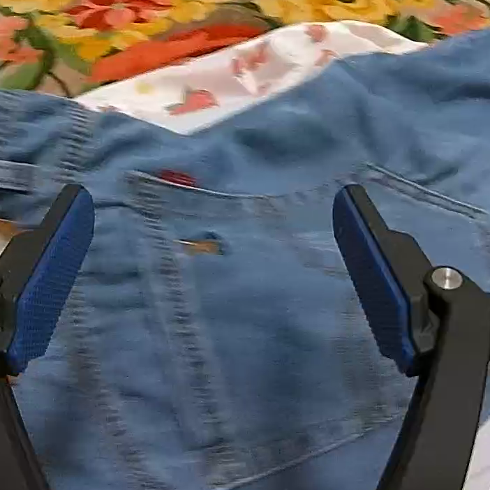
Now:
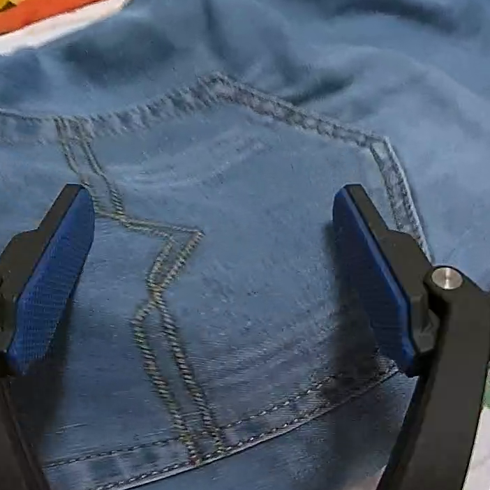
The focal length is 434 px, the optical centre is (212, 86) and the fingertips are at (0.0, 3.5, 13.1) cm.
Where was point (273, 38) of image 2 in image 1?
[407, 134]
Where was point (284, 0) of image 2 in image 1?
[407, 93]
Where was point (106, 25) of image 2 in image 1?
[269, 115]
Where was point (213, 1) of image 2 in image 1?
[365, 105]
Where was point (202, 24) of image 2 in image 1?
[356, 123]
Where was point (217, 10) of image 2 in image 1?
[368, 113]
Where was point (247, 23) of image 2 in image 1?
[389, 122]
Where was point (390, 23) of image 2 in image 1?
[485, 107]
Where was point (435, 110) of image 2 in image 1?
out of view
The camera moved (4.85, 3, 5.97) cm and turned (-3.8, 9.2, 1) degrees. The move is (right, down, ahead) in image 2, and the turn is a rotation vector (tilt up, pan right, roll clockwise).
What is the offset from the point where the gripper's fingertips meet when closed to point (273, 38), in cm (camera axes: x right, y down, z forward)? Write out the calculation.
Match in image 1: (407, 134)
Lens distortion: large, but it mostly cancels out here
Corrected for the turn = (407, 134) rotated by (3.8, -9.2, -1) degrees = (328, 101)
Shift in y = 101 − 38 = 63 px
Pixels from centre = 101 − 86 = 15 px
Depth = (focal length × move down − pixels from centre × move ahead) / shift = (434 × 3 − 15 × 5.97) / 63 = (1302 − 89.55) / 63 = 1212.45 / 63 = 19.2 cm
Right of the camera = (x − centre x) × depth / focal length = (273 − 212) × 19.2 / 434 = 2.7 cm
Down from the camera = (y − centre y) × depth / focal length = (38 − 86) × 19.2 / 434 = -2.1 cm
Offset = (right, down, depth) − fingertips = (2.7, -2.1, 19.2) − (0.0, 3.5, 13.1) = (2.7, -5.6, 6.1) cm
Would the fingertips close on that exact spot? no
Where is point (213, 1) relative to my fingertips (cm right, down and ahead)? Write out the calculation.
Match in image 1: (365, 105)
Lens distortion: too large to triangulate
Depth ≈ 19.5 cm
Right of the camera = (x − centre x) × depth / focal length = (213 − 212) × 19.5 / 434 = 0.0 cm
Down from the camera = (y − centre y) × depth / focal length = (1 − 86) × 19.5 / 434 = -3.8 cm
Offset = (right, down, depth) − fingertips = (0.0, -3.8, 19.5) − (0.0, 3.5, 13.1) = (0.0, -7.3, 6.4) cm
Would the fingertips close on that exact spot? no
